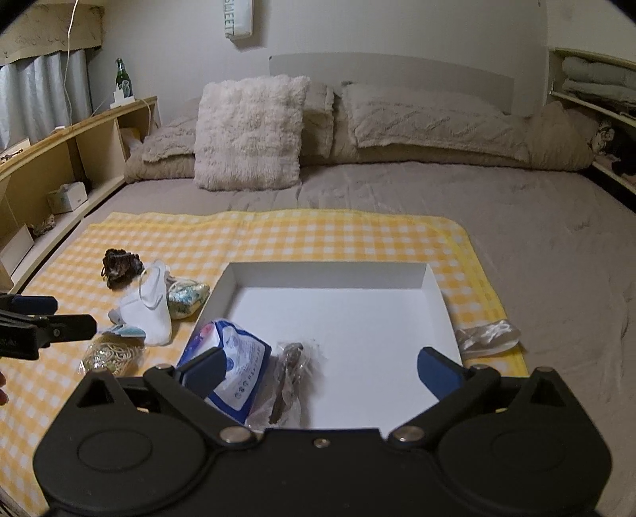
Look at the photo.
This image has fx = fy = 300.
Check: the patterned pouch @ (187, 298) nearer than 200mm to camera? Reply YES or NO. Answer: NO.
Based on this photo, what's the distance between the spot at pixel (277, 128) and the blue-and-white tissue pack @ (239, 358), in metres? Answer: Around 0.673m.
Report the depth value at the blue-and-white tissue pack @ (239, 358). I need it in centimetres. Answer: 30.2cm, roughly.
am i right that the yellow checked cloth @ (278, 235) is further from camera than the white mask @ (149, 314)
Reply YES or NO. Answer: YES.
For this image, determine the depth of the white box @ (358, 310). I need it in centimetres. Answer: Approximately 42.9cm.
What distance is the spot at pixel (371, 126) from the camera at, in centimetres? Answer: The spot at pixel (371, 126) sits about 87.5cm away.
